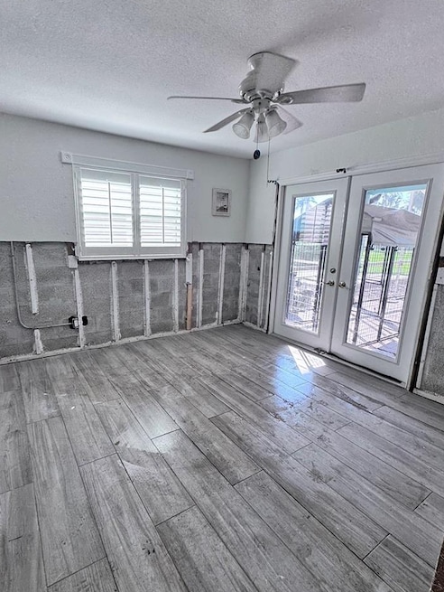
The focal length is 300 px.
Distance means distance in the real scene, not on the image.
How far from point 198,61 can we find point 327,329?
2916mm

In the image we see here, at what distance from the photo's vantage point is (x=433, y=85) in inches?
88.5

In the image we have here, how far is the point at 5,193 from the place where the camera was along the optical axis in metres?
2.88

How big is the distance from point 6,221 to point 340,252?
139 inches

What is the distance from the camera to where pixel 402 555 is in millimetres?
1413

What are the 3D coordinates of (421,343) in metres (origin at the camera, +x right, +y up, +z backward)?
(1.82, -0.45, -2.88)

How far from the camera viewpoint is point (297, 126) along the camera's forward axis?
2.86 m

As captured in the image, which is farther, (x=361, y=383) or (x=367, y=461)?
(x=361, y=383)

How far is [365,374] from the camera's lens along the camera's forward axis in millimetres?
3271

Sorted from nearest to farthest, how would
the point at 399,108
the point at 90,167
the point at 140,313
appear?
the point at 399,108 → the point at 90,167 → the point at 140,313

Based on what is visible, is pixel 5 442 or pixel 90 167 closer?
pixel 5 442

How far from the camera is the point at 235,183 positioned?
4.47 metres

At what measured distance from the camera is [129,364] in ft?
10.6

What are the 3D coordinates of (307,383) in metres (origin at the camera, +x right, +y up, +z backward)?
(0.82, -0.87, -3.00)

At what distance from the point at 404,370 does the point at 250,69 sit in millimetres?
2870

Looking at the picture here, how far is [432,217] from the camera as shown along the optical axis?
2.78 meters

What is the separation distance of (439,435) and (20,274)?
399 centimetres

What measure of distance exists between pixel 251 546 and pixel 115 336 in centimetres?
286

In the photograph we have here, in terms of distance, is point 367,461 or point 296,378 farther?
point 296,378

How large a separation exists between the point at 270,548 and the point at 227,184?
4.08 m

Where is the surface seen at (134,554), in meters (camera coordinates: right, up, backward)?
(-0.40, -1.18, -1.31)

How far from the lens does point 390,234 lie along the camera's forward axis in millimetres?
3112

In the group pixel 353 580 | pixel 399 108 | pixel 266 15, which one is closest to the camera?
pixel 353 580
